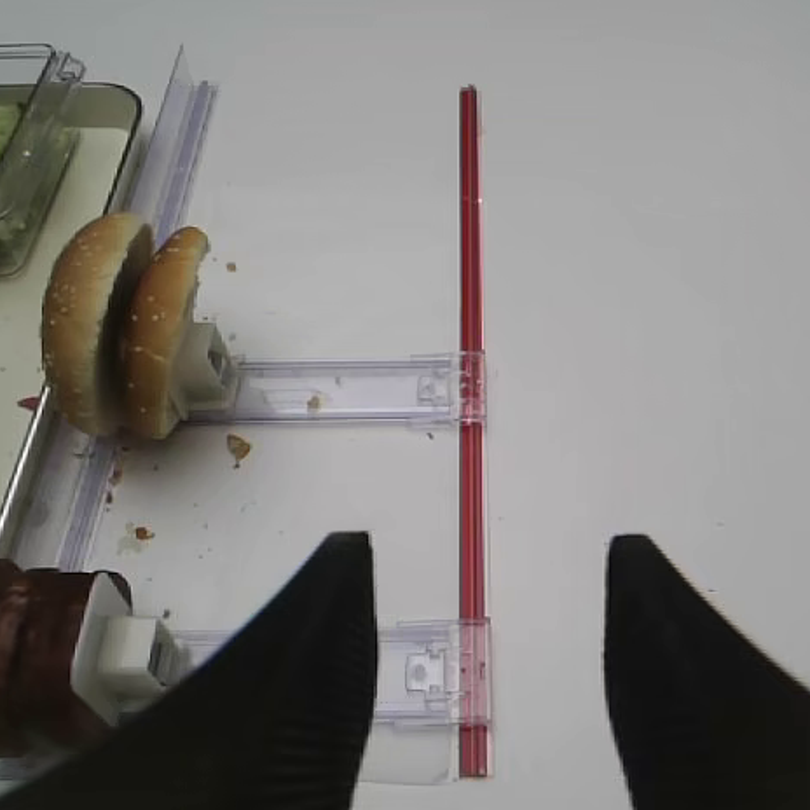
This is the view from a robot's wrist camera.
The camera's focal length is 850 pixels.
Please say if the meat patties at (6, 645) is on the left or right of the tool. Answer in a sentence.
From the hand's current position, the meat patties at (6, 645) are to the left.
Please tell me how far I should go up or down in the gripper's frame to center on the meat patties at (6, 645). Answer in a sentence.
On the wrist cam picture, the meat patties at (6, 645) are away from where the fingers aim, vertically, by 8.3 cm down.
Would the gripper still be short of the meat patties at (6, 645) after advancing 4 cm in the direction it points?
yes
